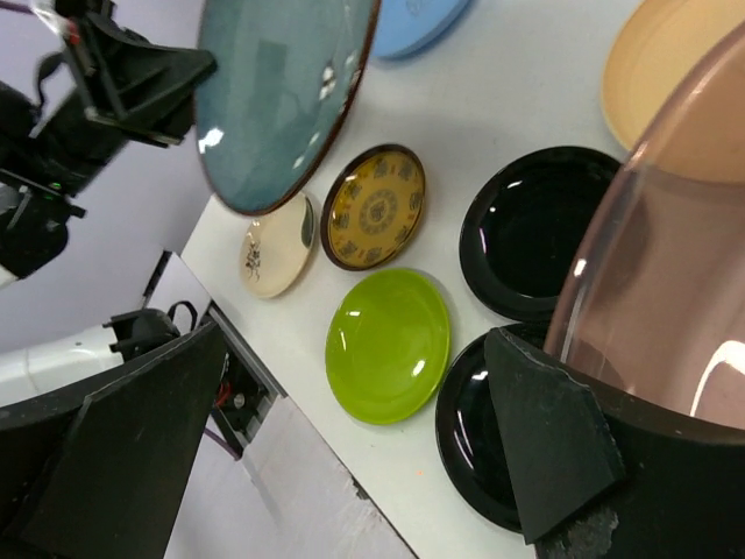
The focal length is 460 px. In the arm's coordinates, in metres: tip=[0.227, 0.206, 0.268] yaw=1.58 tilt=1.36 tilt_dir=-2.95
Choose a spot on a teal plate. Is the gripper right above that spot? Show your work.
Teal plate: at (279, 93)
Going straight down, the gripper lands at: (585, 417)
Offset right in the image ≈ -0.085 m
Offset up in the image ≈ 0.179 m
Image right, in the arm's axes = (cos(yaw), sin(yaw)) = (cos(1.58), sin(1.58)) = (-0.009, 1.000)
Image up, in the arm's axes = (-sin(yaw), cos(yaw)) = (-1.000, -0.009)
Move = offset right × image right + offset up × image up = -0.085 × (-0.009, 1.000) + 0.179 × (-1.000, -0.009) = (-0.178, -0.087) m
Goal = tip + move = (0.227, 0.206) + (-0.178, -0.087) = (0.049, 0.119) m
Distance to move = √((-0.178)² + (-0.087)²) = 0.198 m
Lined up (within 0.02 m)? 0.198 ≥ 0.02, so no
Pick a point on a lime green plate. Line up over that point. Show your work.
Lime green plate: at (388, 342)
Going straight down, the gripper lands at: (585, 417)
Offset right in the image ≈ -0.172 m
Offset up in the image ≈ 0.086 m
Image right, in the arm's axes = (cos(yaw), sin(yaw)) = (cos(1.58), sin(1.58)) = (-0.009, 1.000)
Image up, in the arm's axes = (-sin(yaw), cos(yaw)) = (-1.000, -0.009)
Move = offset right × image right + offset up × image up = -0.172 × (-0.009, 1.000) + 0.086 × (-1.000, -0.009) = (-0.084, -0.173) m
Goal = tip + move = (0.227, 0.206) + (-0.084, -0.173) = (0.143, 0.033) m
Distance to move = √((-0.084)² + (-0.173)²) = 0.192 m
Lined up to begin with (within 0.02 m)? 0.192 ≥ 0.02, so no
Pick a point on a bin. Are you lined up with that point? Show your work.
Bin: at (664, 267)
Going straight down, the gripper lands at: (585, 417)
Offset right in the image ≈ 0.071 m
Offset up in the image ≈ 0.097 m
Image right, in the arm's axes = (cos(yaw), sin(yaw)) = (cos(1.58), sin(1.58)) = (-0.009, 1.000)
Image up, in the arm's axes = (-sin(yaw), cos(yaw)) = (-1.000, -0.009)
Move = offset right × image right + offset up × image up = 0.071 × (-0.009, 1.000) + 0.097 × (-1.000, -0.009) = (-0.098, 0.070) m
Goal = tip + move = (0.227, 0.206) + (-0.098, 0.070) = (0.129, 0.276) m
Distance to move = √((-0.098)² + 0.070²) = 0.120 m
Lined up (within 0.02 m)? 0.120 ≥ 0.02, so no
